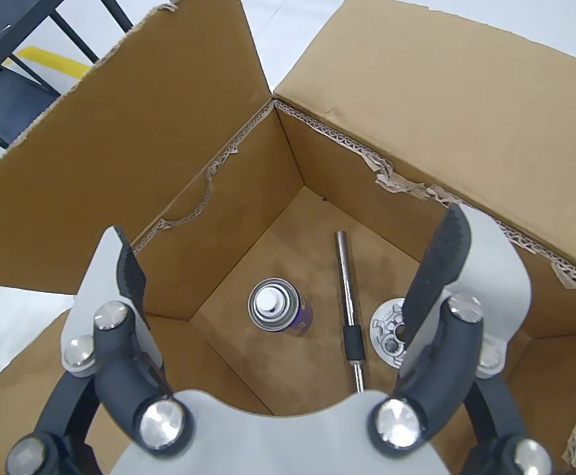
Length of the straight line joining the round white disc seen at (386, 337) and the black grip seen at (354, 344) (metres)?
0.032 m

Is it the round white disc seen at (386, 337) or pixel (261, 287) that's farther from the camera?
the round white disc seen at (386, 337)

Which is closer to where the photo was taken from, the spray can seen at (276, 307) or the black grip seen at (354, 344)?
the spray can

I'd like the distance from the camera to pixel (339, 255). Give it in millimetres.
354 mm

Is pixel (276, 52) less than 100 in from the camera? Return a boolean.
true

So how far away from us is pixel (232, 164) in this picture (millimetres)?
282 mm

